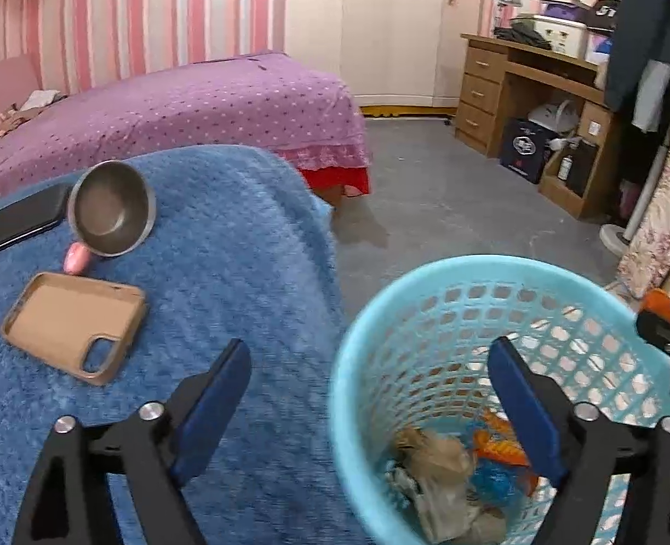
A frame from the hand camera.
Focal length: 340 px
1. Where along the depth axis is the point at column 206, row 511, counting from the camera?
Approx. 11.3 centimetres
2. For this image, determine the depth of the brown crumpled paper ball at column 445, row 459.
Approx. 30.3 centimetres
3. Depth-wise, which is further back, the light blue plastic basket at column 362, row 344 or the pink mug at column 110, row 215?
The pink mug
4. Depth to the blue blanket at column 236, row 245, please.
Approx. 25.5 centimetres
